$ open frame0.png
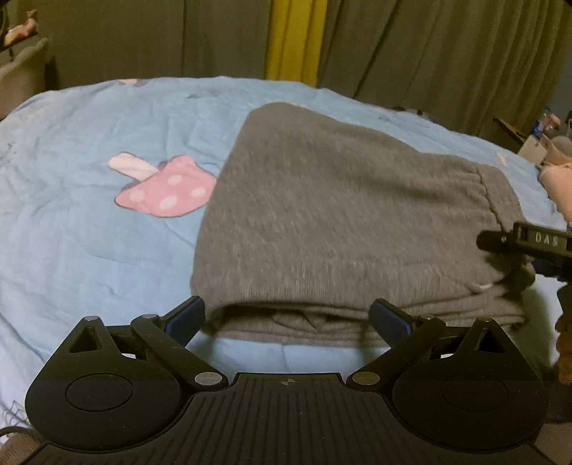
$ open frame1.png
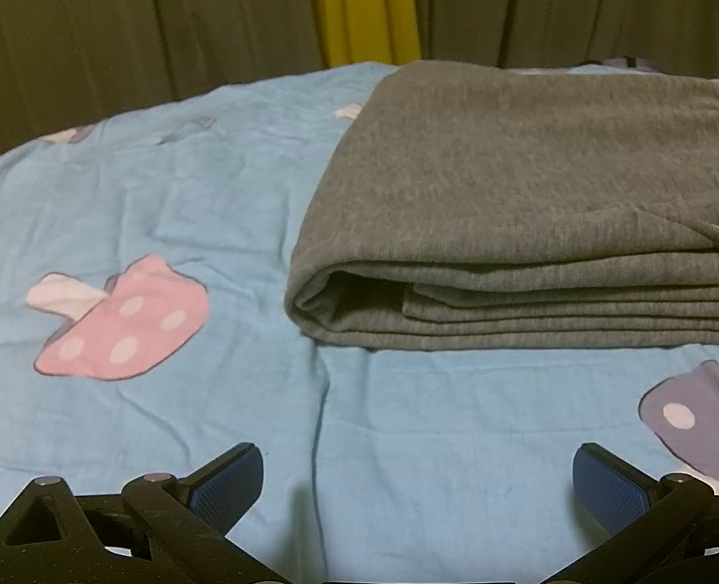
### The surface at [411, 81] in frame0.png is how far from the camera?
100.7cm

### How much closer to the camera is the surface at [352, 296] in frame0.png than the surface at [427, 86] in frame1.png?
18.4cm

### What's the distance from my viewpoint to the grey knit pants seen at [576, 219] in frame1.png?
19.8cm

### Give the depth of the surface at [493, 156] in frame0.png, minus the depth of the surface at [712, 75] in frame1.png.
-53.4cm

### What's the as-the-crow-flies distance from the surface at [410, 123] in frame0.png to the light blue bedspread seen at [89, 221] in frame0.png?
59.8cm

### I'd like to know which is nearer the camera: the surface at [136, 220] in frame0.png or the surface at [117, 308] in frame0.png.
the surface at [117, 308] in frame0.png

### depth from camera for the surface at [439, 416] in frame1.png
20.3cm

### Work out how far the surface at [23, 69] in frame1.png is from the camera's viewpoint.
111.0cm

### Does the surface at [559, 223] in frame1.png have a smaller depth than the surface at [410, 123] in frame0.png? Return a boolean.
true

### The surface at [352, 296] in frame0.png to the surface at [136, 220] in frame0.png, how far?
20.0cm

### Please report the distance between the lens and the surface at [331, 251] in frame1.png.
21.9cm

